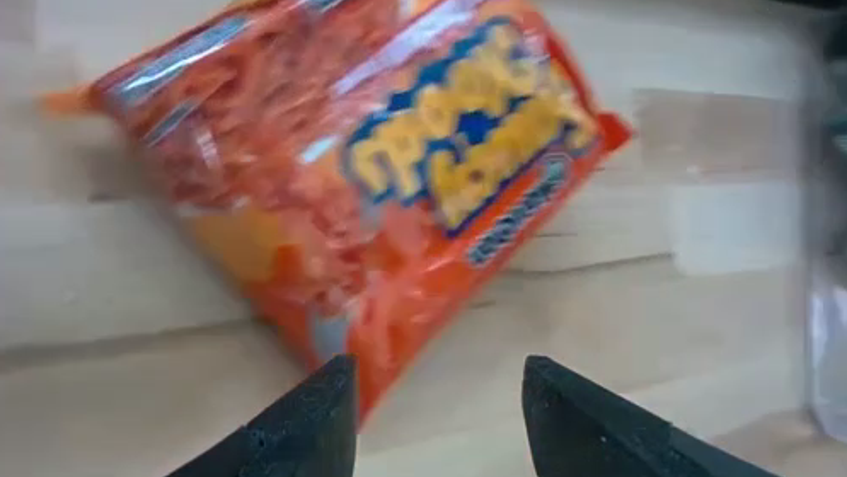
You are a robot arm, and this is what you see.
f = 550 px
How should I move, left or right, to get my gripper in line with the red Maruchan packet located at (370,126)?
left
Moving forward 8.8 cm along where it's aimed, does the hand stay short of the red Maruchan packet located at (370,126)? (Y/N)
N.
